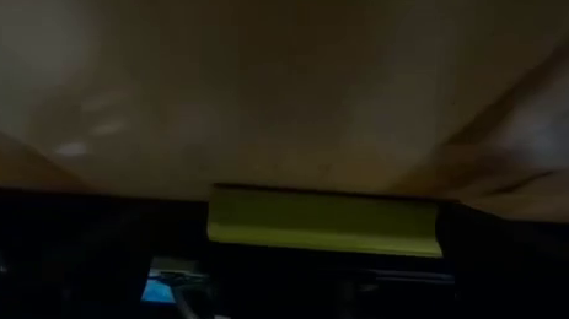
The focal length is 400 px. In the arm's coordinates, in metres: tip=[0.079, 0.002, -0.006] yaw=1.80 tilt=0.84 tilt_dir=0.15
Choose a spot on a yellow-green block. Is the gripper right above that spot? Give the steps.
Yellow-green block: at (323, 222)
Spot straight below the gripper: (297, 221)
Gap right in the image ≈ 0.007 m
Gap up in the image ≈ 0.001 m
Image right, in the arm's axes = (cos(yaw), sin(yaw)) = (cos(1.80), sin(1.80)) = (-0.227, 0.974)
Image up, in the arm's axes = (-sin(yaw), cos(yaw)) = (-0.974, -0.227)
Move = gap right * image right + gap up * image up = 0.007 * (-0.227, 0.974) + 0.001 * (-0.974, -0.227) = (-0.003, 0.007) m
Target = tip + move = (0.079, 0.002) + (-0.003, 0.007) = (0.076, 0.009) m
Distance to move = sqrt((-0.003)^2 + 0.007^2) = 0.008 m
Lined up (within 0.02 m)? 0.008 < 0.02, so yes
